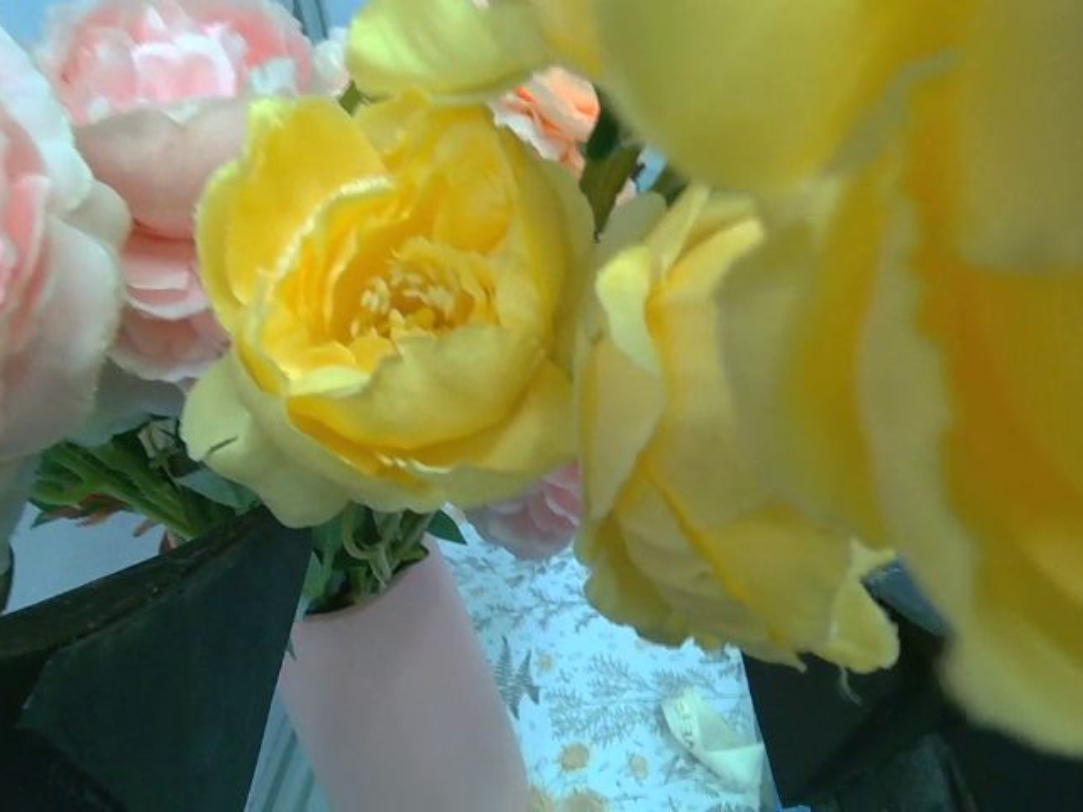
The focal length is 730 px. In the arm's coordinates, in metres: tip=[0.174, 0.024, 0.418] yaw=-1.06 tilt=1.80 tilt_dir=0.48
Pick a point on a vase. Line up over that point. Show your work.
Vase: pixel (401, 723)
Where the gripper would land: below the image
Offset right in the image ≈ -0.083 m
Offset up in the image ≈ 0.085 m
Image right, in the arm's axes = (cos(yaw), sin(yaw)) = (cos(-1.06), sin(-1.06)) = (0.489, -0.872)
Image up, in the arm's axes = (-sin(yaw), cos(yaw)) = (0.872, 0.489)
Move = offset right × image right + offset up × image up = -0.083 × (0.489, -0.872) + 0.085 × (0.872, 0.489) = (0.034, 0.114) m
Goal = tip + move = (0.174, 0.024) + (0.034, 0.114) = (0.208, 0.138) m
Distance to move = √(0.034² + 0.114²) = 0.119 m
Already lined up (within 0.02 m)? 0.119 ≥ 0.02, so no
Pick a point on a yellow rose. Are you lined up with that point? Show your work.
Yellow rose: pixel (391, 229)
Where the gripper would land: below the image
Offset right in the image ≈ -0.005 m
Offset up in the image ≈ -0.027 m (as if seen from straight overhead; perspective puts the point's pixel above the landing spot)
Image right, in the arm's axes = (cos(yaw), sin(yaw)) = (cos(-1.06), sin(-1.06)) = (0.489, -0.872)
Image up, in the arm's axes = (-sin(yaw), cos(yaw)) = (0.872, 0.489)
Move = offset right × image right + offset up × image up = -0.005 × (0.489, -0.872) + (-0.027) × (0.872, 0.489) = (-0.026, -0.009) m
Goal = tip + move = (0.174, 0.024) + (-0.026, -0.009) = (0.148, 0.015) m
Distance to move = √((-0.026)² + (-0.009)²) = 0.028 m
Lined up (within 0.02 m)? 0.028 ≥ 0.02, so no
